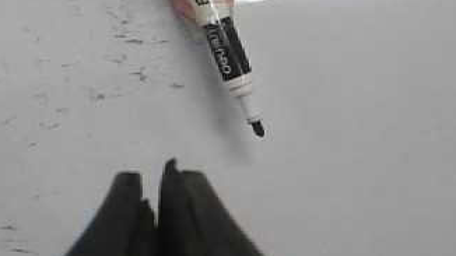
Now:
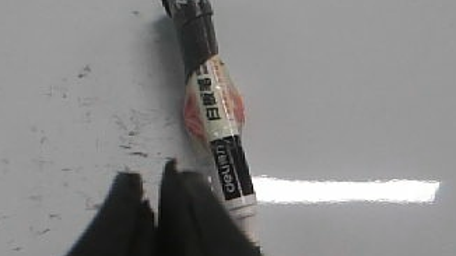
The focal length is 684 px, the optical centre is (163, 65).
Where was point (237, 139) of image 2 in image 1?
[229, 20]
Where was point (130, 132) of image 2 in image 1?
[122, 20]
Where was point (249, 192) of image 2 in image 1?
[246, 71]
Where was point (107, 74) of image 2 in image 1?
out of view
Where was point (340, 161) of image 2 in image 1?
[335, 22]
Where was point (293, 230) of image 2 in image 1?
[292, 94]
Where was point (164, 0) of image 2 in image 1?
out of view
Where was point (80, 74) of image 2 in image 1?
out of view
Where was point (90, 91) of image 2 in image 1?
out of view
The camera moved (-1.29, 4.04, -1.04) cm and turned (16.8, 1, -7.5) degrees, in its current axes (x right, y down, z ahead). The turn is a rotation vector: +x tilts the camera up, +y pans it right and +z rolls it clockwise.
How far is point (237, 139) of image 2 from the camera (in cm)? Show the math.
In image 1: (229, 20)
Lens distortion: small
Without the rotation = (229, 20) rotated by (-16.8, -1, 7.5) degrees = (210, 231)
Parallax in y = 231 - 139 = 92 px
Pixels from centre = 231 - 65 = 166 px
Depth = (focal length * move down - pixels from centre * move ahead) / parallax = (684 * 4.04 - 166 * (-1.04)) / 92 = (2763.36 - (-172.64)) / 92 = 2936 / 92 = 31.9 cm
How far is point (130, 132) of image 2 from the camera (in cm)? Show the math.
In image 1: (122, 20)
Lens distortion: small
Without the rotation = (122, 20) rotated by (-16.8, -1, 7.5) degrees = (102, 217)
Parallax in y = 217 - 132 = 85 px
Pixels from centre = 217 - 65 = 152 px
Depth = (focal length * move down - pixels from centre * move ahead) / parallax = (684 * 4.04 - 152 * (-1.04)) / 85 = (2763.36 - (-158.08)) / 85 = 2921.44 / 85 = 34.4 cm
